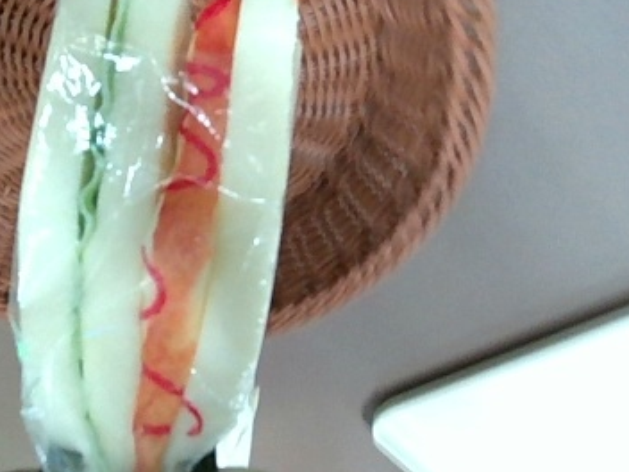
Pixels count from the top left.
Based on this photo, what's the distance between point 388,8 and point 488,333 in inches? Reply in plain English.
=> About 10 inches, straight-line.
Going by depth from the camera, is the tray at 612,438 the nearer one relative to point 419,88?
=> no
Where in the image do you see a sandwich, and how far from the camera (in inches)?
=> 154,261, 5 inches
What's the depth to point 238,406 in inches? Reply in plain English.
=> Roughly 5 inches.
